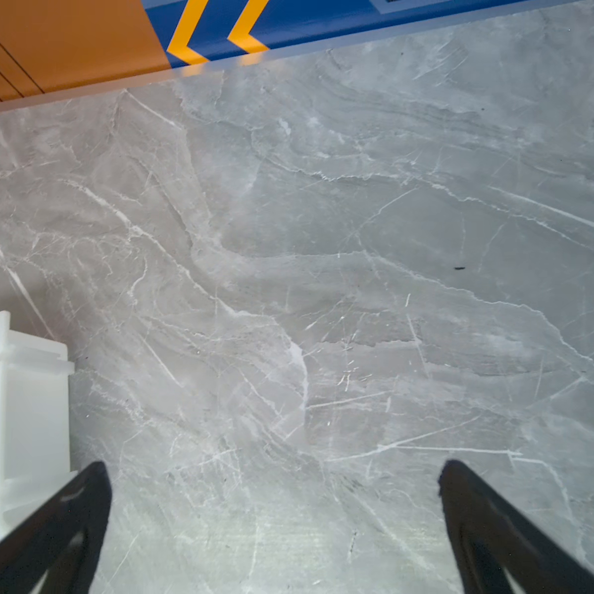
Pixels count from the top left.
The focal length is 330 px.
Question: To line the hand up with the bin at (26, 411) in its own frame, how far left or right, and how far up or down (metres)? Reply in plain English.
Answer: The in-plane displacement from the gripper axis to the bin at (26, 411) amounts to 0.195 m left and 0.111 m down.

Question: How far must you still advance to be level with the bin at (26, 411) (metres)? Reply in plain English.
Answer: In the gripper's forward direction, the gap from the tips to the bin at (26, 411) measures 0.134 m.

